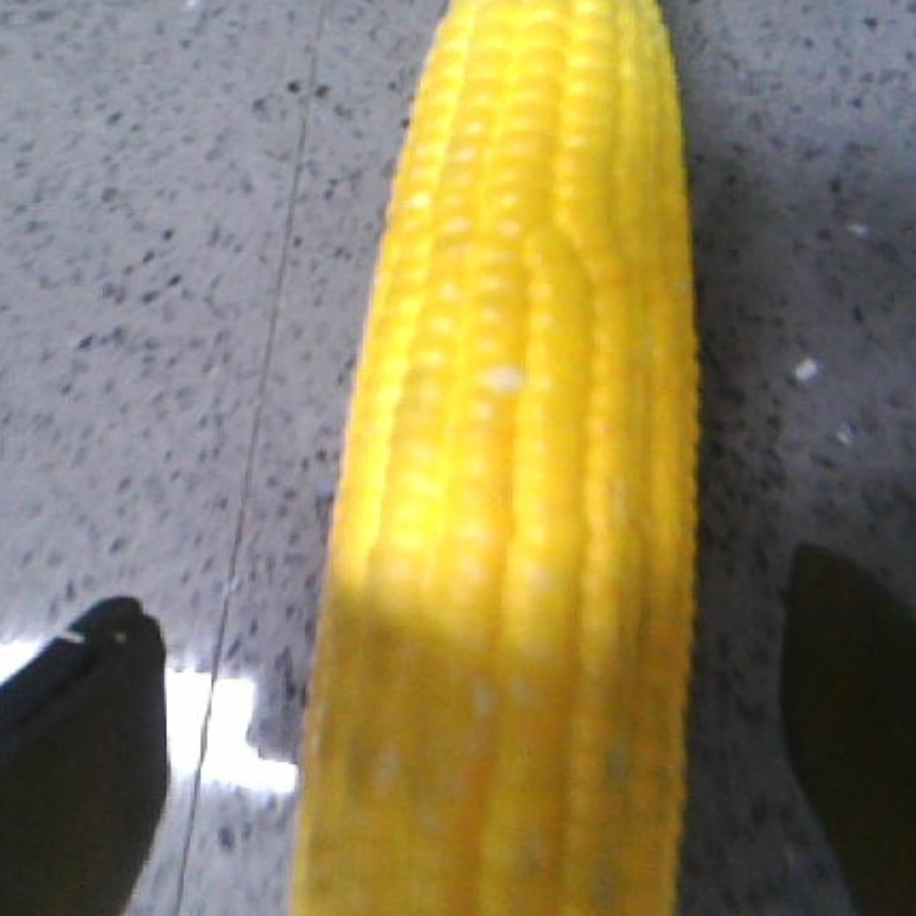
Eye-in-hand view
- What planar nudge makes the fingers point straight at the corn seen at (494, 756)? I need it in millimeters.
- 1mm right and 10mm down
